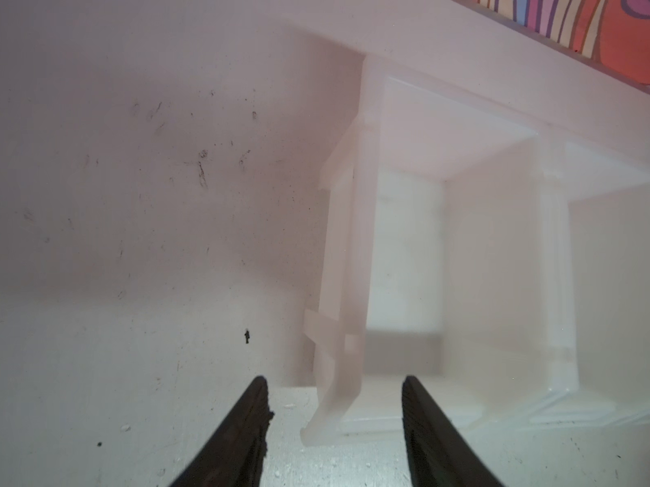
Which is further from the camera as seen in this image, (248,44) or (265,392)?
(248,44)

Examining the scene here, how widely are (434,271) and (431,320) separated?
35 mm

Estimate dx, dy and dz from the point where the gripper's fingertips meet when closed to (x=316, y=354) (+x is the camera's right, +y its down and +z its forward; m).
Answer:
(-0.008, 0.018, 0.084)

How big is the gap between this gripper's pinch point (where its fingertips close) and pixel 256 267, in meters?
0.101

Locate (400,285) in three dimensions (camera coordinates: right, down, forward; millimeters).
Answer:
(56, 29, 202)

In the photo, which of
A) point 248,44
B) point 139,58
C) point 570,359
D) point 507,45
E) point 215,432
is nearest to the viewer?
point 215,432

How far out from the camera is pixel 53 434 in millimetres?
142

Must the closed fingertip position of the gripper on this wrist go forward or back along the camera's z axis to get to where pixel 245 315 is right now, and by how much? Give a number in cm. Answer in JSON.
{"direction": "forward", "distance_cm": 7.8}

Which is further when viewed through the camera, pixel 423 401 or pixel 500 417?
pixel 500 417

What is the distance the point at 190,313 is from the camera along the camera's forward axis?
0.164 metres

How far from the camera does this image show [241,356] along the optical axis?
16.9 centimetres

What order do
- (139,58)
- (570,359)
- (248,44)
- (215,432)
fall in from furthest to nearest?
(248,44), (139,58), (570,359), (215,432)

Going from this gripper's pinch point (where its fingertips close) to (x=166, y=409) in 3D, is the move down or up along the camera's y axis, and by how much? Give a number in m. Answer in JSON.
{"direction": "down", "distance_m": 0.036}

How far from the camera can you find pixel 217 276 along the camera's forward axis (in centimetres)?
17.1

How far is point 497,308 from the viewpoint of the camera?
0.542ft

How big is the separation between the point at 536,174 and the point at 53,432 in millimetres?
286

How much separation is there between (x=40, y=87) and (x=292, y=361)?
0.207m

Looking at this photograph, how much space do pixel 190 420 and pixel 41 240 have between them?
120 mm

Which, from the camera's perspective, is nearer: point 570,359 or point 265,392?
point 265,392

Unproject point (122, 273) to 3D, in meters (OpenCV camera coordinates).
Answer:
(-0.113, 0.016, 0.158)

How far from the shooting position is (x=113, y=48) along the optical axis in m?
0.171

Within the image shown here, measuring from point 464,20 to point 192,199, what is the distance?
30.0 centimetres

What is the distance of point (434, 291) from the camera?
0.209 m

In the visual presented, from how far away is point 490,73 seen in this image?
264 mm

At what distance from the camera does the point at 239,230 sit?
0.583ft

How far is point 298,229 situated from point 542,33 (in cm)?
39.2

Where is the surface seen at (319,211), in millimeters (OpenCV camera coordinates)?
(-4, -21, 194)
